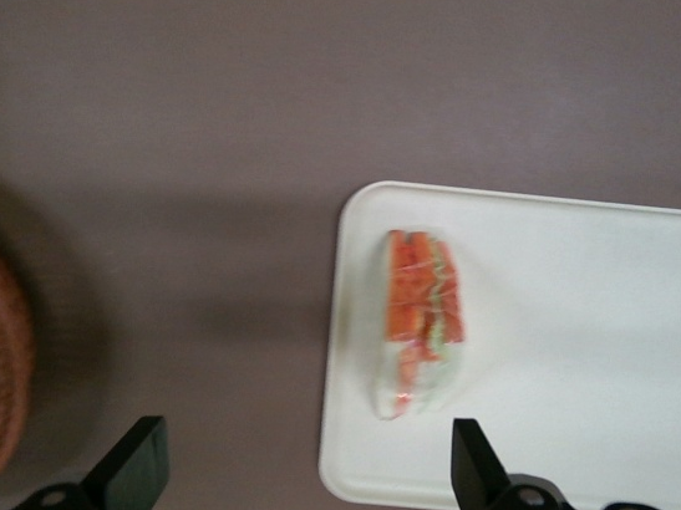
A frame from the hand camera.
### Find the distance between the surface at column 524, row 275 and the surface at column 575, row 494. Answer in centimetres.
20.0 cm.

### What's the depth of the surface at column 443, row 26 in this frame in centimetres?
33.4 cm.

### The surface at column 575, row 494: less than 20 cm from camera?
No.

### Can you tell how far the surface at column 130, row 30 is from the camera in centimetres?
34.4 cm.

### Length of the straight line joining the surface at column 130, row 30 and the surface at column 443, row 26 in centimetres?
21.9 cm.

### From this vantage point, how far off is the surface at column 76, row 282 in centimetres?
38.0 cm.

### Compute the depth of the surface at column 669, row 495 in camera coordinates. Answer in centimetres.
39.5 cm.

